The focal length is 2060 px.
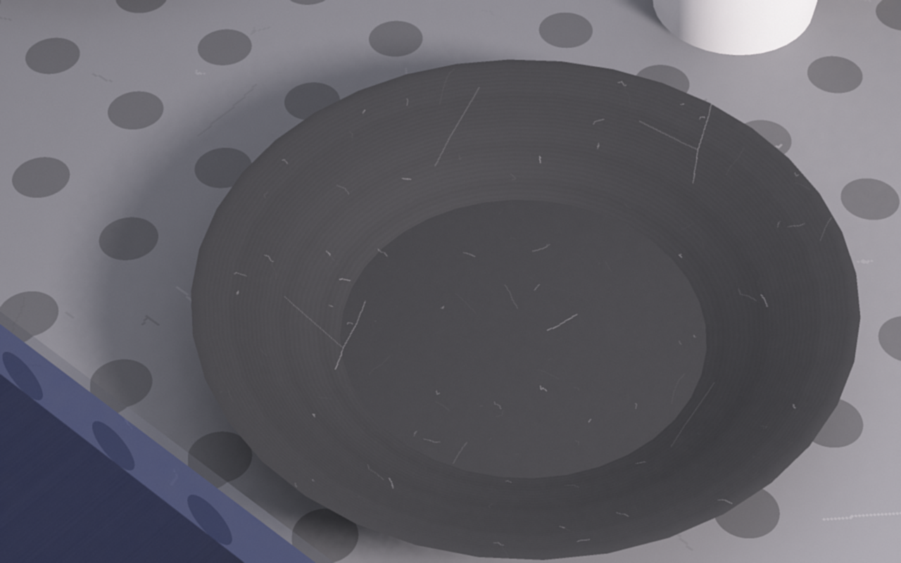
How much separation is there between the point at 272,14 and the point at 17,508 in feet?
2.374

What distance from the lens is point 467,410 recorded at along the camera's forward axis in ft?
1.681

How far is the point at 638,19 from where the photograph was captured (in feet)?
2.024

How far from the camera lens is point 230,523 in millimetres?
512

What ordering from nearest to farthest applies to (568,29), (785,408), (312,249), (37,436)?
(785,408), (312,249), (568,29), (37,436)

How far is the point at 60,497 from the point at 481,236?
2.654 ft

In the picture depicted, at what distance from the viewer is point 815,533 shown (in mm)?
492

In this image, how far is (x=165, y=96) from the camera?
59.6 centimetres

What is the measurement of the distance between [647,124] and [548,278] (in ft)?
0.178

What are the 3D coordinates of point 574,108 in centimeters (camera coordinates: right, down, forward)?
(3.4, -4.8, 56.6)

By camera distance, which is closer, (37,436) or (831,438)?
(831,438)

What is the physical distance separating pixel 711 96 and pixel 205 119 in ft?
0.478

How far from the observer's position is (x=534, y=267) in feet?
1.786

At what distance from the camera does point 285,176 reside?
546mm

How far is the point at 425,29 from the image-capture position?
615 mm

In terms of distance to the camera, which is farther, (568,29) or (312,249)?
(568,29)

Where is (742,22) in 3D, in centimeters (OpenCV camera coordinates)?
(8.5, -7.5, 59.4)

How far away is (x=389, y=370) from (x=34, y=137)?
0.137 metres

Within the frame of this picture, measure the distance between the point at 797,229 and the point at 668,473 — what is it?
0.082 meters

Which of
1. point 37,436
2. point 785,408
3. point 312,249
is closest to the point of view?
point 785,408

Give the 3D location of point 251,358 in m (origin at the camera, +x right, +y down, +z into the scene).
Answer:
(-0.049, 0.019, 0.508)

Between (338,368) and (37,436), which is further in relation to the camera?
(37,436)

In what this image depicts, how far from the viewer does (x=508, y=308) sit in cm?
53.5
